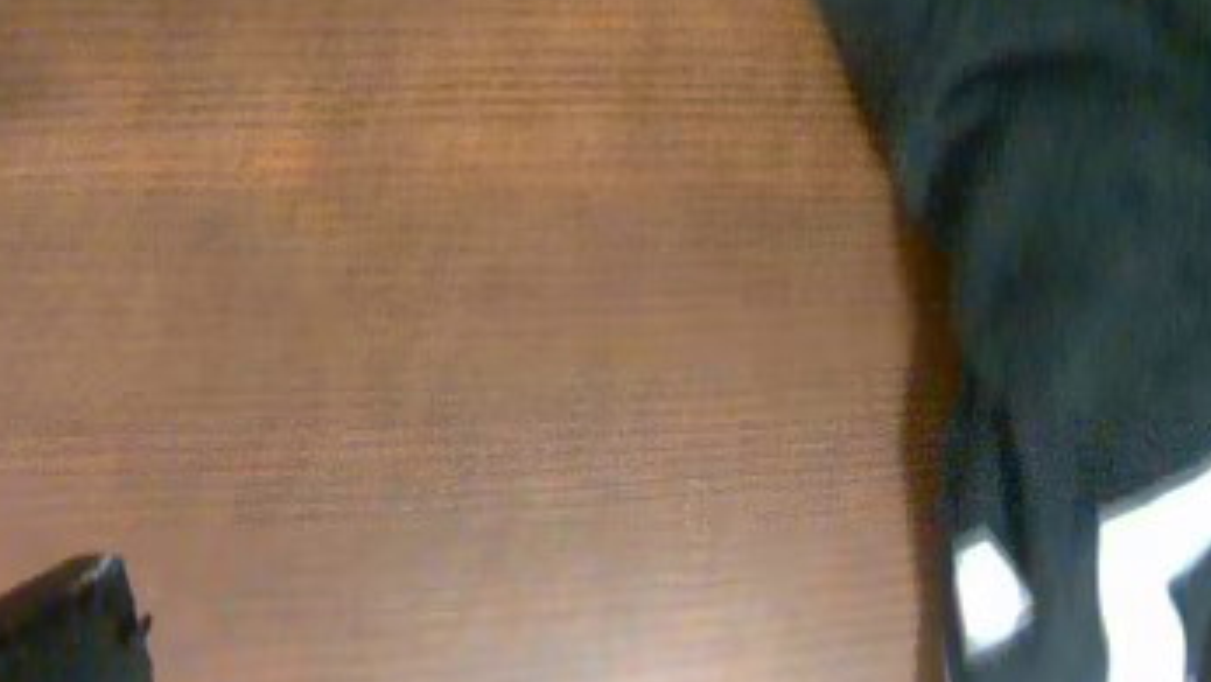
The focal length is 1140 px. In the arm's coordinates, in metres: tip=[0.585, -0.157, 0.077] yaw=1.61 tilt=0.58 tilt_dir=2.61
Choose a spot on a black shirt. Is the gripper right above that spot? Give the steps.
Black shirt: at (1209, 106)
Spot straight below the gripper: (494, 461)
Offset right in the picture ≈ 0.126 m
Offset up in the picture ≈ 0.059 m
Picture right, in the arm's axes = (cos(yaw), sin(yaw)) = (cos(1.61), sin(1.61)) = (-0.039, 0.999)
Picture up, in the arm's axes = (-sin(yaw), cos(yaw)) = (-0.999, -0.039)
Move = offset right × picture right + offset up × picture up = 0.126 × (-0.039, 0.999) + 0.059 × (-0.999, -0.039) = (-0.064, 0.124) m
Target = tip + move = (0.585, -0.157) + (-0.064, 0.124) = (0.521, -0.033) m
Length of the move = √((-0.064)² + 0.124²) = 0.140 m
Lined up (within 0.02 m)? 0.140 ≥ 0.02, so no
